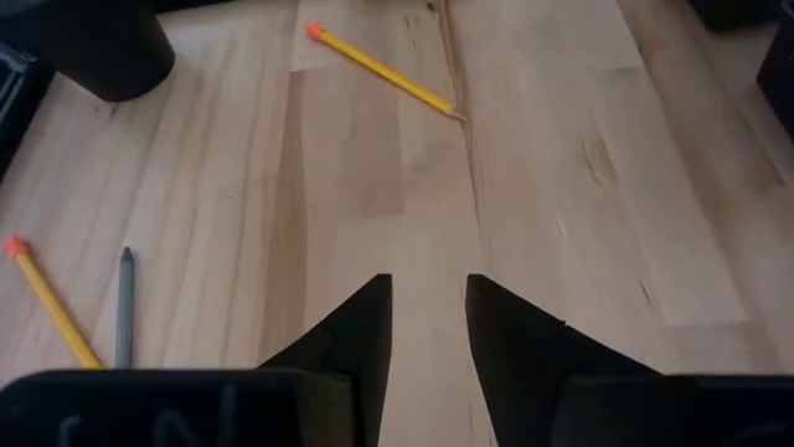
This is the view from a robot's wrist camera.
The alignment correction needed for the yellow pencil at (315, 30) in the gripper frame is 8.7 centimeters left and 9.9 centimeters up.
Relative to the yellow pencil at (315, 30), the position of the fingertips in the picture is lower.
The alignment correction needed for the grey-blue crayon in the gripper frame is 18.9 centimeters left and 8.7 centimeters down.
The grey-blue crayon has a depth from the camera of 25.9 centimeters.
